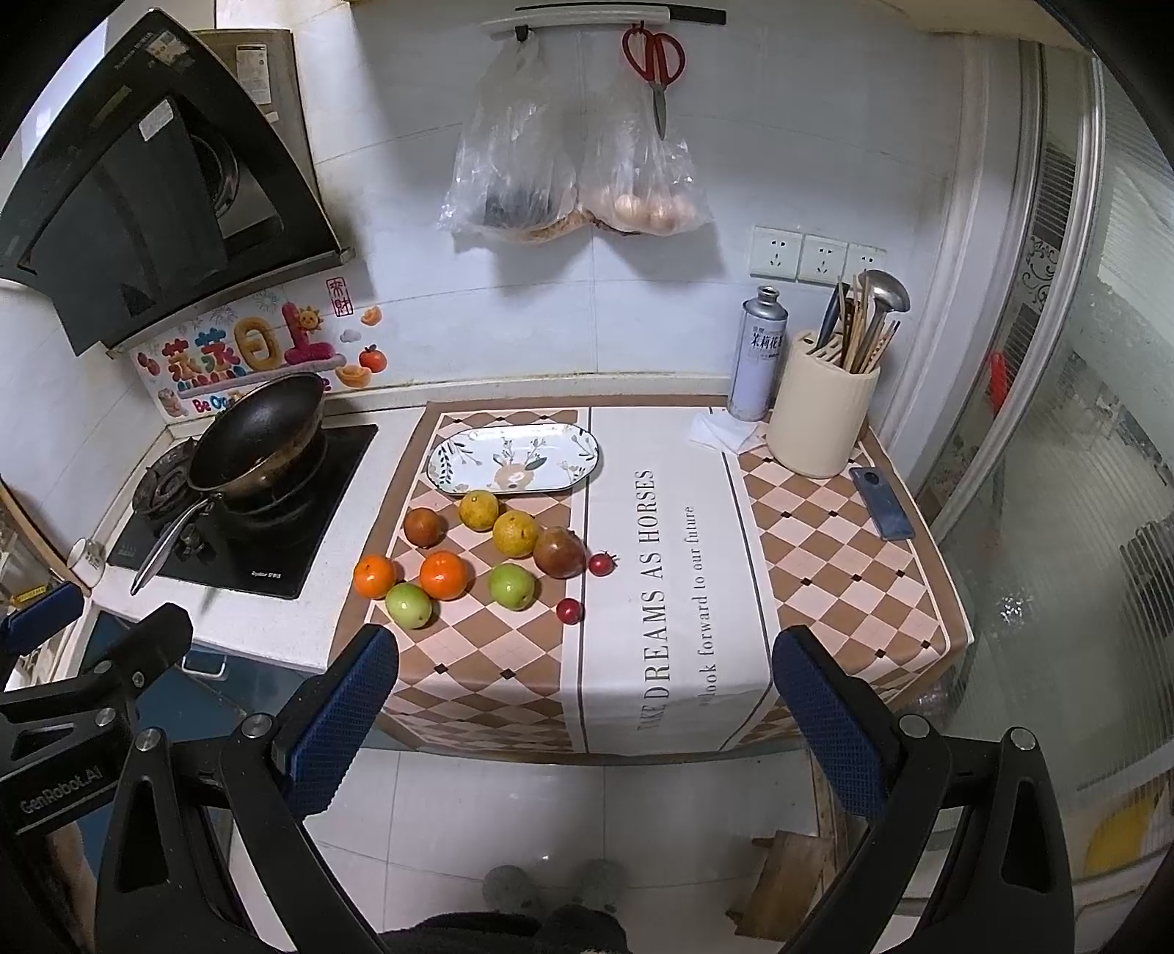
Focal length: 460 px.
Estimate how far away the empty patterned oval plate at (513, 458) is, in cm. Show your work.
Actual size ≈ 29.2 cm
Edges: (426, 462), (600, 454)
Size in pixels = √((600 − 426)² + (462 − 454)²) = 174 px
Distance from the camera = focal length × actual size ÷ size in pixels = 460 × 29.2 ÷ 174 = 77.2 cm
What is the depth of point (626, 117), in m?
0.439
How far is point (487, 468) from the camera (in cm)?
73.8
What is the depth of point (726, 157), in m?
0.527
